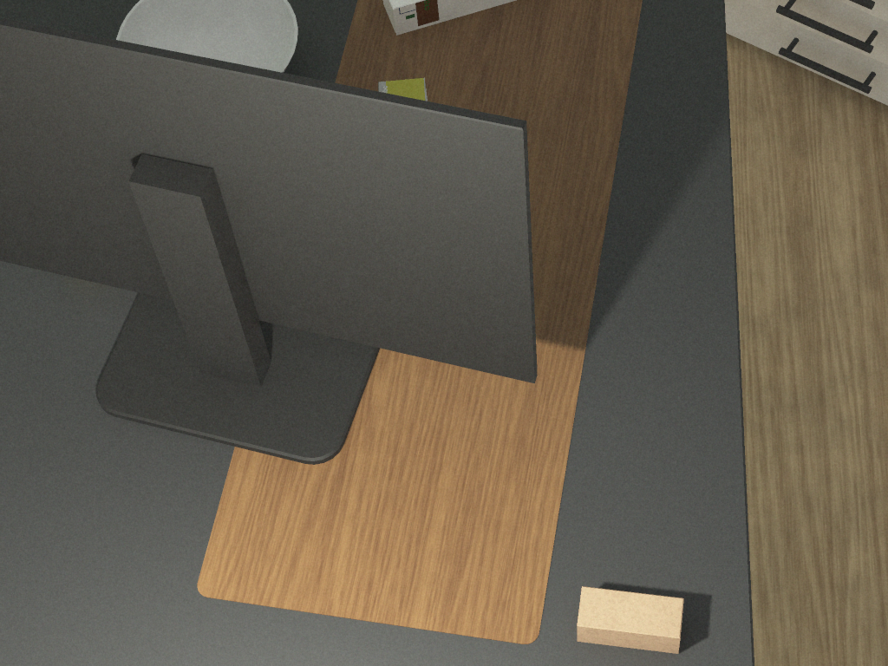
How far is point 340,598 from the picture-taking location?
1341 millimetres

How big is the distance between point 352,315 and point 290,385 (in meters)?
0.125

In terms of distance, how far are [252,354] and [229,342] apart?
2.3 centimetres

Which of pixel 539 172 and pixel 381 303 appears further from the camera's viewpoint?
pixel 539 172

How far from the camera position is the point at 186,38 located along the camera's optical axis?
165.0 centimetres

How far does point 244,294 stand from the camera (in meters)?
1.340

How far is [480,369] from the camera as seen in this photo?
4.432 ft

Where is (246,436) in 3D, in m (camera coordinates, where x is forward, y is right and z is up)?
(1.410, -0.162, -0.085)

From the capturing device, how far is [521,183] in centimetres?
112.1

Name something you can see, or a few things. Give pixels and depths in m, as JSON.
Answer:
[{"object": "monitor", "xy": [262, 231], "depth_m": 1.272}]

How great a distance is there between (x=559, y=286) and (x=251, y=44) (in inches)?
15.88

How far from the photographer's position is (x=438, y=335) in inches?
52.14

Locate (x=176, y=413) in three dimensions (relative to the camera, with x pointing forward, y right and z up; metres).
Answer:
(1.426, -0.222, -0.067)

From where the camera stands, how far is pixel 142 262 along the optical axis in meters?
1.368

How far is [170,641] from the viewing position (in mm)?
1333

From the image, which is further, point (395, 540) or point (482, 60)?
point (482, 60)

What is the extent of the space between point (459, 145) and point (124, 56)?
0.758 ft

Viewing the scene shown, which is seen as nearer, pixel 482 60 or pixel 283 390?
pixel 283 390
